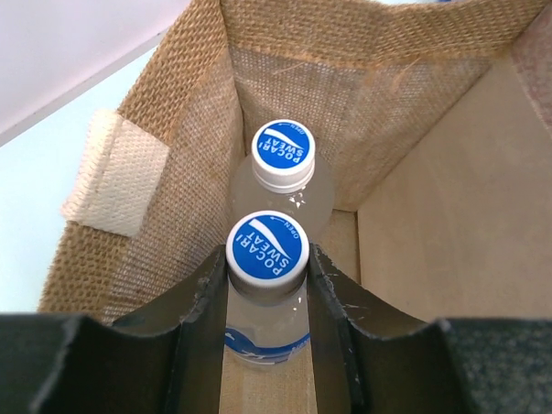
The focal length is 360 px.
How far from the camera would you say the beverage at <265, 250> is?
a) 0.247 m
b) 0.125 m
b)
How far from the camera would you say pixel <102, 78> is?
a) 0.441 m
b) 1.367 m
c) 0.776 m
a)
How far from the camera would you say pixel <491, 62> is?
a) 0.321 m
b) 0.079 m
c) 0.159 m
c)
How far from the camera would you say pixel <153, 211> is?
a) 0.135 m
b) 0.067 m
a)
How far from the camera would you say pixel <169, 179> is?
a) 0.089 m
b) 0.142 m
b)
How far from the camera would you say pixel <395, 209> is?
a) 1.756 m
b) 0.281 m
c) 0.954 m
d) 0.518 m
b)
